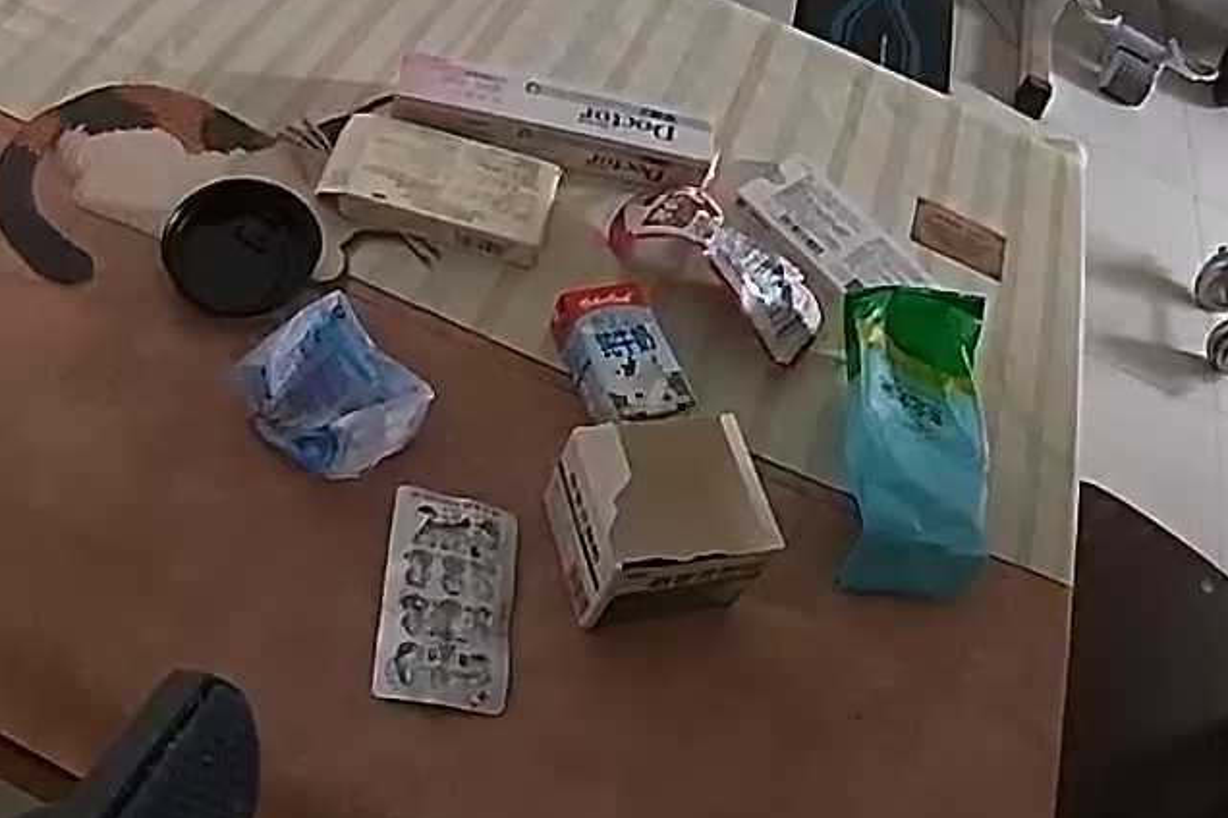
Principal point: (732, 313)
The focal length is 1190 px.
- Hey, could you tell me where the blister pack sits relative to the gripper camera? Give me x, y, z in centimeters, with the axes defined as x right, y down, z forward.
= (-14.6, 13.4, 55.4)
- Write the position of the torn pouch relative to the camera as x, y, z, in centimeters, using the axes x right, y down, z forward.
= (0.4, -3.3, 72.2)
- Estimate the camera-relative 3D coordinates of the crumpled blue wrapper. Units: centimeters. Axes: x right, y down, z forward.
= (-21.2, 2.9, 58.7)
